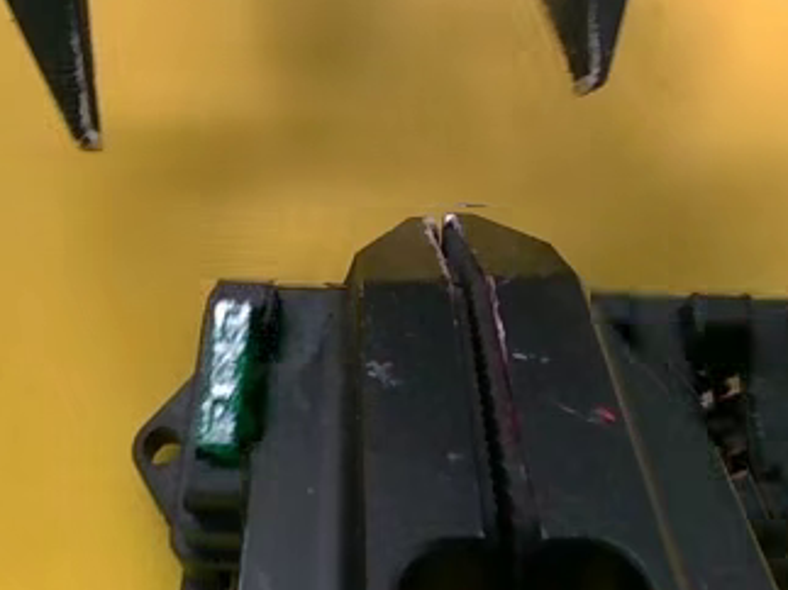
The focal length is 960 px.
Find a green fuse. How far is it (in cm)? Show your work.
Location: (228, 410)
Edge pixels: (223, 464), (237, 301)
Apparent size = √((237 - 223)² + (464 - 301)²) = 164 px
Actual size ≈ 2.1 cm
Depth = focal length × actual size / apparent size = 960 × 2.1 / 164 = 12.3 cm
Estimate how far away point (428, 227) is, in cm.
9.8
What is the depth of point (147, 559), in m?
0.14
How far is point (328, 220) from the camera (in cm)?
16.8
